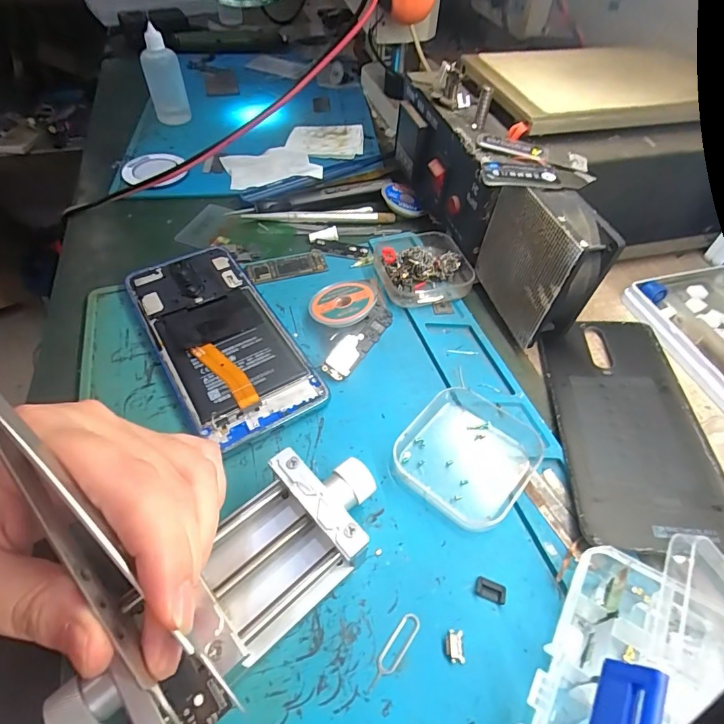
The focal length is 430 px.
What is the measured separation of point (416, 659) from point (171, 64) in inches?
20.18

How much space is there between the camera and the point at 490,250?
0.295m

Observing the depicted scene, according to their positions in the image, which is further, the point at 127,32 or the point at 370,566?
the point at 127,32

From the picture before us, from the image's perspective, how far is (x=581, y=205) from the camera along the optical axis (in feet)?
0.771

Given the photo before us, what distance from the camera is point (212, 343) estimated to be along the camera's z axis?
0.266 m

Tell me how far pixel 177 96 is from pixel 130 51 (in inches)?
8.39

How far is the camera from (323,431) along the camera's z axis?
0.244 meters

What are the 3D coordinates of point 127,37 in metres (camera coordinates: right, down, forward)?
(-0.315, -0.436, 0.583)

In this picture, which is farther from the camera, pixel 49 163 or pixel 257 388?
pixel 49 163

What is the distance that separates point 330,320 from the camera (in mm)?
282

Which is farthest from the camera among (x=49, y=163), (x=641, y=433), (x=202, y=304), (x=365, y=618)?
(x=49, y=163)

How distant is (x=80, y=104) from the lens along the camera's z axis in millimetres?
908

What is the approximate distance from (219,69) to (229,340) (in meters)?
0.470

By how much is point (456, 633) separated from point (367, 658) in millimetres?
38

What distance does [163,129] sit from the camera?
1.480 ft

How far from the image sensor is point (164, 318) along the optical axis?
279 millimetres

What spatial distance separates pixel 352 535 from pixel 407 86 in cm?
33.4

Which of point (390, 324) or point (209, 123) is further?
point (209, 123)

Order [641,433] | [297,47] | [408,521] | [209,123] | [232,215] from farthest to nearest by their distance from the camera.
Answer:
[297,47] → [209,123] → [232,215] → [641,433] → [408,521]

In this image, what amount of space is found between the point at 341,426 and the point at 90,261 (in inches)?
9.43

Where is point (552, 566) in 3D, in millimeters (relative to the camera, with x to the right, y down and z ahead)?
(88, 94, 200)

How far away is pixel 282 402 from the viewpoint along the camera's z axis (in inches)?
9.86

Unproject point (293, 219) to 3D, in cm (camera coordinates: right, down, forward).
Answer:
(-5.7, -11.8, 35.9)
